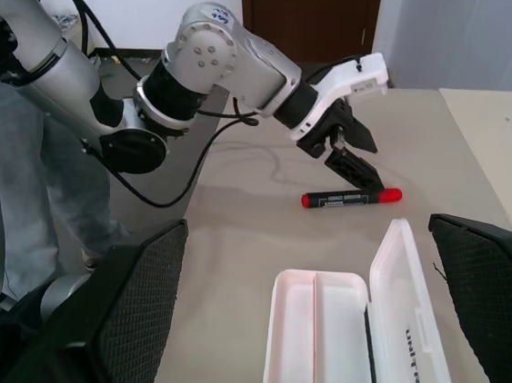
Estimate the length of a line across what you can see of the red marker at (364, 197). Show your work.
True size ≈ 12.2 cm
Edge pixels: (301, 201), (401, 195)
Size in the image = √((401 - 301)² + (201 - 195)²) = 100 px
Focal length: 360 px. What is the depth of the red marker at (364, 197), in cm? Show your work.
Distance from the camera = focal length × true size / size in the image = 360 × 12.2 / 100 = 43.9 cm
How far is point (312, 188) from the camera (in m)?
0.446
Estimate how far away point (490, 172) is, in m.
0.502
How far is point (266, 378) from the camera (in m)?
0.274
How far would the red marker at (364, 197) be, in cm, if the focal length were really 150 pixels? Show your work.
Distance from the camera = focal length × true size / size in the image = 150 × 12.2 / 100 = 18.3 cm
